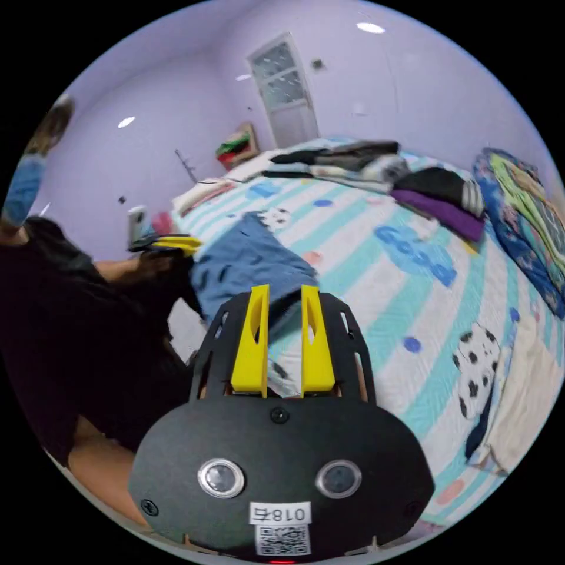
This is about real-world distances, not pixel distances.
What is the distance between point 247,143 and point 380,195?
231.7cm

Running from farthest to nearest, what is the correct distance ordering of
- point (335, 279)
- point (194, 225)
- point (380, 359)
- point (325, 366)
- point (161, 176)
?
1. point (161, 176)
2. point (194, 225)
3. point (335, 279)
4. point (380, 359)
5. point (325, 366)

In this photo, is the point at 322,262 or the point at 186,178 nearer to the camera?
the point at 322,262

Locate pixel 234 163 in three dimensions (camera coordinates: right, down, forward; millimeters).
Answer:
(-639, -1705, 1858)

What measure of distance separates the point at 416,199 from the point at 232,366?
58.7cm

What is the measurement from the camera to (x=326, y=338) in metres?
0.077

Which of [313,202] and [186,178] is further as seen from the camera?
[186,178]

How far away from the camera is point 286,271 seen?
324 millimetres

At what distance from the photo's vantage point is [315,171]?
0.603m

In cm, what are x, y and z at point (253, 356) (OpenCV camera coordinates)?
(-1.2, 3.1, 7.0)

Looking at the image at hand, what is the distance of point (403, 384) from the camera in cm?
18.3

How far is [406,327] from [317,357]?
258 mm

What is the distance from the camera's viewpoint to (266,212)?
54.8 centimetres

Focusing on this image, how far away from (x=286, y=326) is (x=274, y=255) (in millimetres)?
160

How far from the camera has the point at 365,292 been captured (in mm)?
285

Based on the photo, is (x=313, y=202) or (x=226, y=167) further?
(x=226, y=167)

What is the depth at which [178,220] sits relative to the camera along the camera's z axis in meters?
0.746

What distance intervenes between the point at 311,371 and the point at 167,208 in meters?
2.898

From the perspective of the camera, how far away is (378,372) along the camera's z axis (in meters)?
0.205

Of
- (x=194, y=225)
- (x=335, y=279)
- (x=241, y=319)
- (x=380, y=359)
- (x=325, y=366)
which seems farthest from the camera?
(x=194, y=225)

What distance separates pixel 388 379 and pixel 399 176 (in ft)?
2.104

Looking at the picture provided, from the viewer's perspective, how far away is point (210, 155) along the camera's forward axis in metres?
1.906

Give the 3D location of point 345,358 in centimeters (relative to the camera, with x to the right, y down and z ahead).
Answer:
(2.9, 3.2, 6.8)
